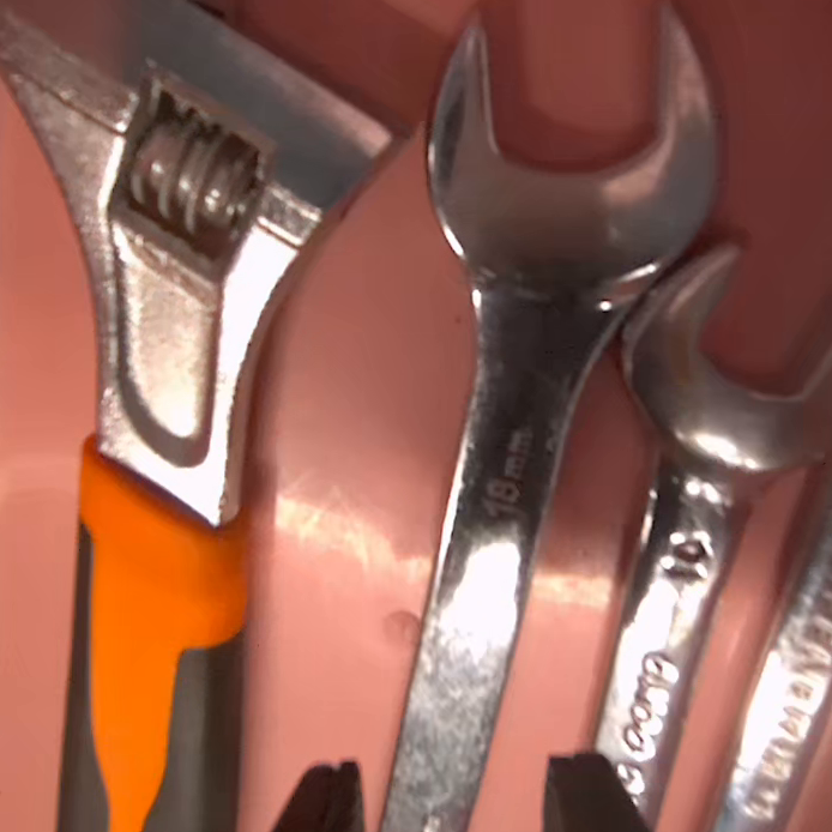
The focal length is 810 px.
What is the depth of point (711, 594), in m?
0.114
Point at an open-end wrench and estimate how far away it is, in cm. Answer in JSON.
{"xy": [562, 241], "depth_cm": 10.0}
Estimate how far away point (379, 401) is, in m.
0.111
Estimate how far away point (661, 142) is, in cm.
9.8
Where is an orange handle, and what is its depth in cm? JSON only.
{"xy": [146, 801], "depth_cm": 11.4}
